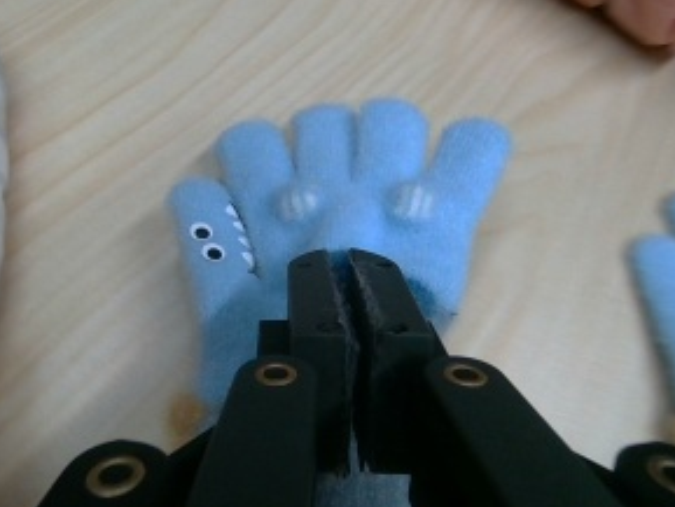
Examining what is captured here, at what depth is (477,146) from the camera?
162mm

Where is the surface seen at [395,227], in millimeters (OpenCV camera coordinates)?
(15, -7, 137)

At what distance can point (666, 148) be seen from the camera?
20.5 cm

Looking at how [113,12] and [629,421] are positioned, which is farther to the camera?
[113,12]

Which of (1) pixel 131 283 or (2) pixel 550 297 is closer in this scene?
(1) pixel 131 283

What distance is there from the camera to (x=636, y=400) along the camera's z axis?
0.154m

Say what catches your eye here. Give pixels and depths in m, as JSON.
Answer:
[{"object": "small blue glove", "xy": [349, 178], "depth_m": 0.153}]

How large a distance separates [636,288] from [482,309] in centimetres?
5.6

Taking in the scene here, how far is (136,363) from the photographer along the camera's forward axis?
129 mm

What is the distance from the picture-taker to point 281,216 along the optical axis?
13.8cm

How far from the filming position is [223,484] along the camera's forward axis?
0.168 feet

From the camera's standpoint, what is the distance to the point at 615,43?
228mm

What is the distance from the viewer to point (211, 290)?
11.8 centimetres

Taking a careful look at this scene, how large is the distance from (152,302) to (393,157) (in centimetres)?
8.3

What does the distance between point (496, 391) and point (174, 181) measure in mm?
119

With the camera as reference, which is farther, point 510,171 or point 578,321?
point 510,171

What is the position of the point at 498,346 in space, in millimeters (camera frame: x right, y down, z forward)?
(47, 28, 153)

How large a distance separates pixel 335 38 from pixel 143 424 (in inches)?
6.00
